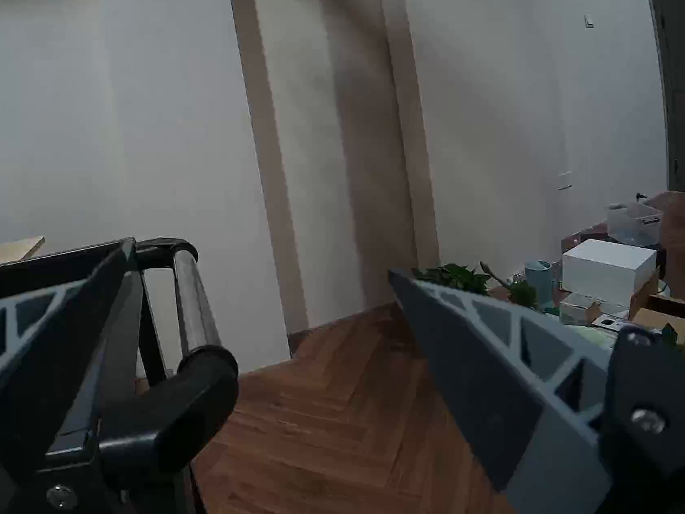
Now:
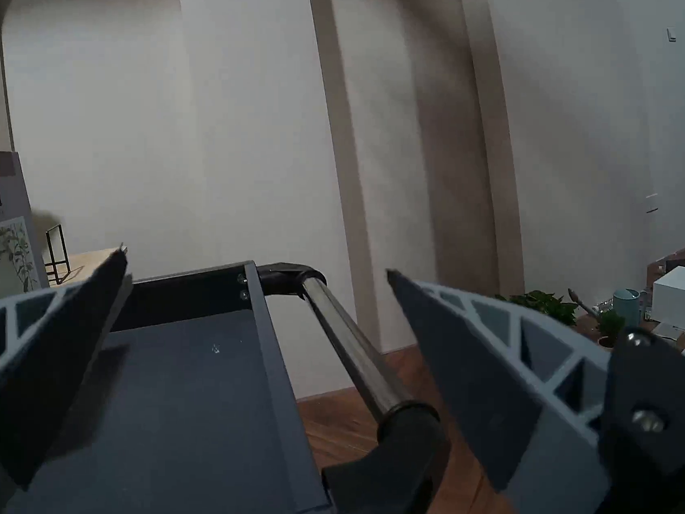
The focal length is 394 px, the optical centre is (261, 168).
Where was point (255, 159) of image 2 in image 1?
[175, 145]
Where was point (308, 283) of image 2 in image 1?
[177, 255]
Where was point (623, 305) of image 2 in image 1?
[535, 276]
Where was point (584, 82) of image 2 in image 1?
[495, 67]
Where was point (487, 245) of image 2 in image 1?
[405, 222]
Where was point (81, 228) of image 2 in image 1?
out of view
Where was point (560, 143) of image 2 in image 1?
[471, 125]
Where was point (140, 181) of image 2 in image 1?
[59, 170]
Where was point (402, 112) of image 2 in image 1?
[322, 97]
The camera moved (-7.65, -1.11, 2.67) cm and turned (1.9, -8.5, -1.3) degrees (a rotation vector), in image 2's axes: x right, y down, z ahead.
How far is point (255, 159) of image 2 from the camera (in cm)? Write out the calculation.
Same point in image 1: (175, 145)
Lens distortion: small
Without the rotation = (175, 145) rotated by (-1.9, 8.5, 1.3) degrees = (235, 157)
Shift in x = 235 - 255 = -20 px
Pixels from centre = 235 - 261 = -26 px
Depth = (focal length × move right - pixels from centre × move ahead) / shift = (394 × (-7.65) - (-26) × 2.67) / (-20) = (-3014.1 - (-69.42)) / (-20) = -2944.68 / (-20) = 147.2 cm
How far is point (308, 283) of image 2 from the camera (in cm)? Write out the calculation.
Same point in image 1: (177, 255)
Lens distortion: small
Without the rotation = (177, 255) rotated by (-1.9, 8.5, 1.3) degrees = (234, 266)
Shift in x = 234 - 308 = -74 px
Pixels from centre = 234 - 261 = -27 px
Depth = (focal length × move right - pixels from centre × move ahead) / shift = (394 × (-7.65) - (-27) × 2.67) / (-74) = (-3014.1 - (-72.09)) / (-74) = -2942.01 / (-74) = 39.8 cm
